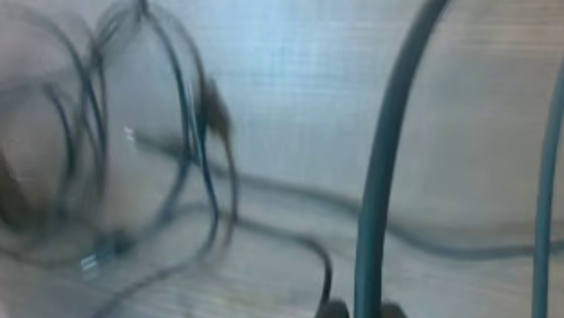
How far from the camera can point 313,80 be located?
10.98 inches

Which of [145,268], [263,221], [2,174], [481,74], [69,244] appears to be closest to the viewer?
[481,74]

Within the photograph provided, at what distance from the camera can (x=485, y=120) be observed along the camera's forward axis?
0.771 ft

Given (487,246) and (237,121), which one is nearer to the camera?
(487,246)

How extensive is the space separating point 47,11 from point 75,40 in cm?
3.0

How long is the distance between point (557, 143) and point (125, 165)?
0.788ft

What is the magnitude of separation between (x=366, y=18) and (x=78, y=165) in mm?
211

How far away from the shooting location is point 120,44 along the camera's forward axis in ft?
1.14

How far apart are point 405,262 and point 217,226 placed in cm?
10.7

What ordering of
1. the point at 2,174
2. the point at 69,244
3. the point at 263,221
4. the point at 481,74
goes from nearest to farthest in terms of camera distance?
the point at 481,74, the point at 263,221, the point at 69,244, the point at 2,174

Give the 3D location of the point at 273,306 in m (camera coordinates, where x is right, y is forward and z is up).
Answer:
(-0.003, 0.308, -0.075)

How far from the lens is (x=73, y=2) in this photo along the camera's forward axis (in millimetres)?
365

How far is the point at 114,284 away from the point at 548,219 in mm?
257

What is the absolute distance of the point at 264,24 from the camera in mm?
290

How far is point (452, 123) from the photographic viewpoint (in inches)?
9.58

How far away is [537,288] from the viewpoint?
9.13 inches

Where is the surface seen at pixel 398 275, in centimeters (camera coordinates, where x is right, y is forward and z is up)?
(5.4, 26.8, -5.3)

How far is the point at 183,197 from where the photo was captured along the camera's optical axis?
0.33 metres

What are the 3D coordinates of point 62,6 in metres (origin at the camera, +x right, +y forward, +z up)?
(-0.132, 0.371, 0.093)

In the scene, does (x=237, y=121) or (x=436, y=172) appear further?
(x=237, y=121)

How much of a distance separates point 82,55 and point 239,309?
17.7 cm

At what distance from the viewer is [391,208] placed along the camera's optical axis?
0.867ft
